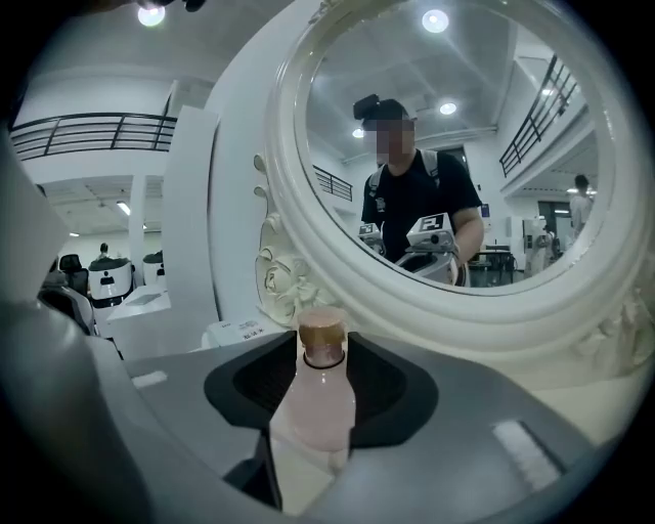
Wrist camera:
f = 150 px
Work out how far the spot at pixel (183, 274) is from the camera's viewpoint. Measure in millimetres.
610 millimetres
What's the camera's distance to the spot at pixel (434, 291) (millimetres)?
121 millimetres
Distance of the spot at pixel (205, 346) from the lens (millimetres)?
198 millimetres
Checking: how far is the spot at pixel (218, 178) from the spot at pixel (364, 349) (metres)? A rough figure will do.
0.86 metres
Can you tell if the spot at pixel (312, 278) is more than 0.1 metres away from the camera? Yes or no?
Yes
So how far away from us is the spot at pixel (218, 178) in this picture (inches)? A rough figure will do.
24 inches
